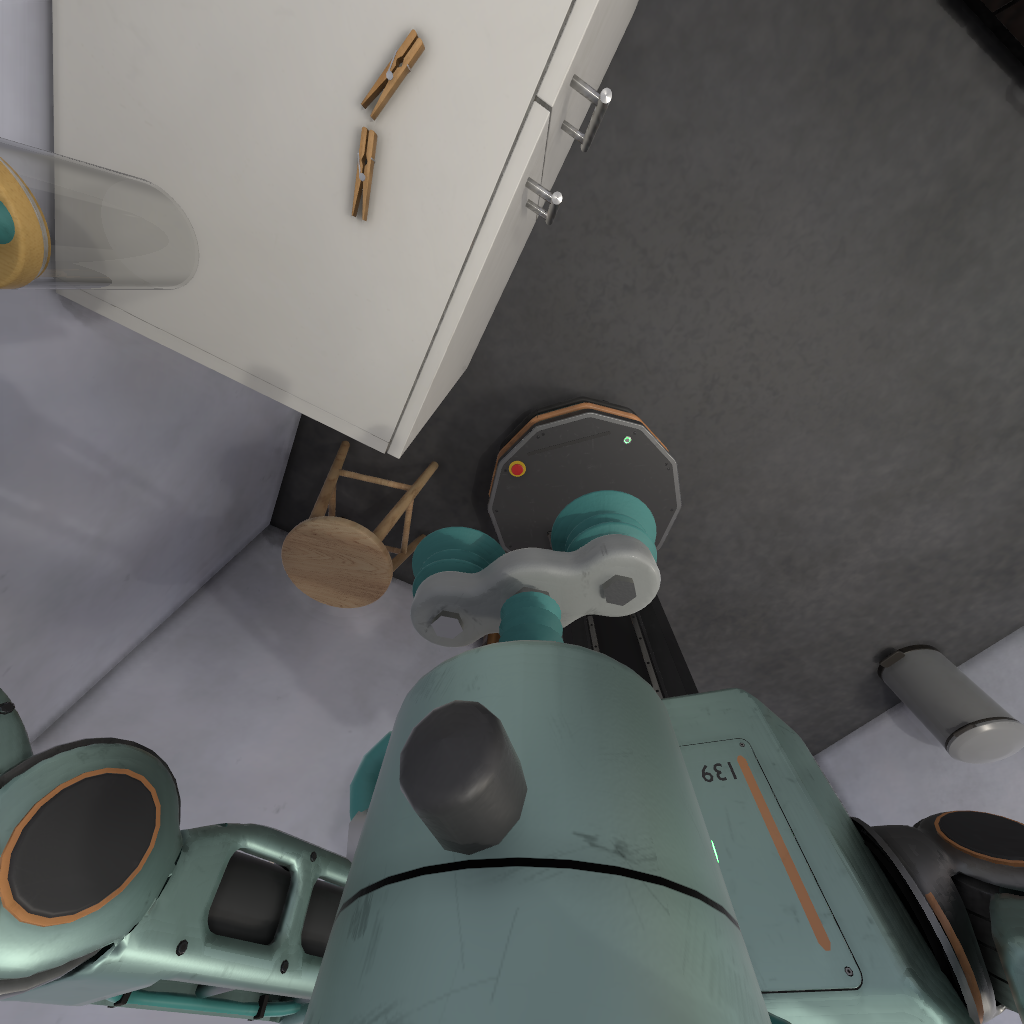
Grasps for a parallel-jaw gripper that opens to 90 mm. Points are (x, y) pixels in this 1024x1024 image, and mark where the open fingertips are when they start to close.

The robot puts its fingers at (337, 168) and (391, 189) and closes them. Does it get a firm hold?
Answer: Yes

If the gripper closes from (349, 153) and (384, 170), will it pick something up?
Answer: Yes

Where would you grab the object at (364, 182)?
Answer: [[345, 168], [383, 183]]

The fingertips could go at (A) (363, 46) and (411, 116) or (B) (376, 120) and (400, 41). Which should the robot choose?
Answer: A

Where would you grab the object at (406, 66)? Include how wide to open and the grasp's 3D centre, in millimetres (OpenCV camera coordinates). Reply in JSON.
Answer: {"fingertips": [[375, 53], [408, 98]], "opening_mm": 39, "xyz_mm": [-108, -395, 368]}

